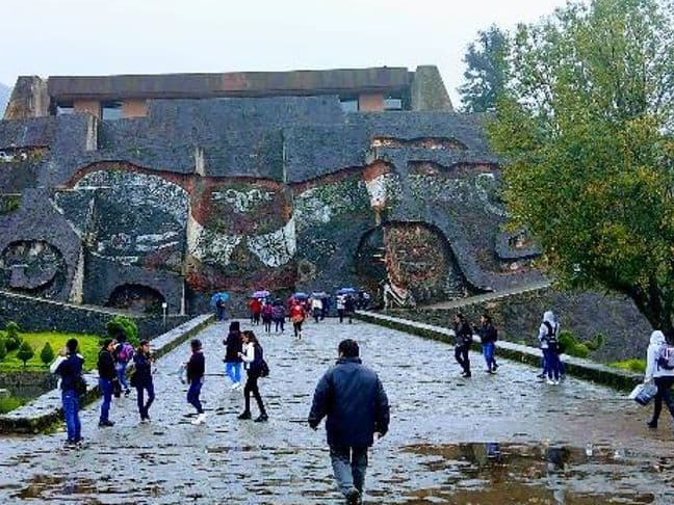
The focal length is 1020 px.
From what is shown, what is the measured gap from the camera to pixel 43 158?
152ft

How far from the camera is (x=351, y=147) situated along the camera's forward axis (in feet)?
156

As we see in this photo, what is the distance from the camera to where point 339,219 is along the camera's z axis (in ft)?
146

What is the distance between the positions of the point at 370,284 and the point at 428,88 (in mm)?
18003

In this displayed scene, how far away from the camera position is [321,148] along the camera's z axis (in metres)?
47.6

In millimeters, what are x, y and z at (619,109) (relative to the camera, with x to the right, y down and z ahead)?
(5473, -2793, 20374)

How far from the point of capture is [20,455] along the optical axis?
11312 mm

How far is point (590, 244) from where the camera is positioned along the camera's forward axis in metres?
19.3

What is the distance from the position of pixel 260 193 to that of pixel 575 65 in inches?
1038

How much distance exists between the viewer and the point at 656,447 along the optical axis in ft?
37.9

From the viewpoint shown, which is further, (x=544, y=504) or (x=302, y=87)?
(x=302, y=87)

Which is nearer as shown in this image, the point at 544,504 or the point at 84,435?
the point at 544,504

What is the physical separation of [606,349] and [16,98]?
35961 mm

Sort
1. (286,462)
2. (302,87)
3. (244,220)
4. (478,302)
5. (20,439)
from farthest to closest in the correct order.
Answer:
1. (302,87)
2. (244,220)
3. (478,302)
4. (20,439)
5. (286,462)

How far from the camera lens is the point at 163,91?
58.5m

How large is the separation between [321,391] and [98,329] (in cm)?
2800

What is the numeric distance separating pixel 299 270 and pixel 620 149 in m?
25.6

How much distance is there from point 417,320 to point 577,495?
28585 mm

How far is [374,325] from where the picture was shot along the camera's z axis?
118 feet

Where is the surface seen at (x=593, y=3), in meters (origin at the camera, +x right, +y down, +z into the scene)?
(5.23, -5.11, 21.36)

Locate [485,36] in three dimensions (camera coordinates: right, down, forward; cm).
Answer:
(952, -1397, 6677)

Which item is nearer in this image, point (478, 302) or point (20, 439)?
point (20, 439)

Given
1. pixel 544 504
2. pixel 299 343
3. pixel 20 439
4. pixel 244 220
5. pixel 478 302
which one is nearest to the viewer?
pixel 544 504
